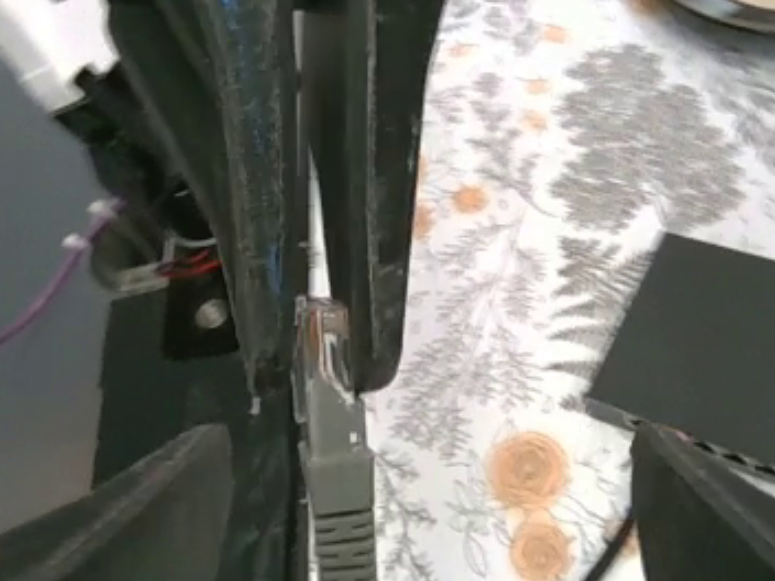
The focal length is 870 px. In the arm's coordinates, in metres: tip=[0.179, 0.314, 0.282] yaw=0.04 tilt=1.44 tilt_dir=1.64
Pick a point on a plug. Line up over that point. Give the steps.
Plug: pixel (324, 375)
Going straight down, the gripper lands at: (431, 446)
Error right in the picture ≈ -0.005 m
Error up in the picture ≈ -0.006 m, after correcting for the viewing angle (in raw pixels, the point is above the landing spot)
Picture right, in the arm's axes = (cos(yaw), sin(yaw)) = (cos(0.04), sin(0.04)) = (0.999, 0.040)
Picture up, in the arm's axes = (-sin(yaw), cos(yaw)) = (-0.040, 0.999)
Move = error right * picture right + error up * picture up = -0.005 * (0.999, 0.040) + (-0.006) * (-0.040, 0.999) = (-0.005, -0.006) m
Goal = tip + move = (0.179, 0.314) + (-0.005, -0.006) = (0.174, 0.308) m
Length of the move = sqrt((-0.005)^2 + (-0.006)^2) = 0.008 m
Lined up to begin with (within 0.02 m)? 0.008 < 0.02, so yes
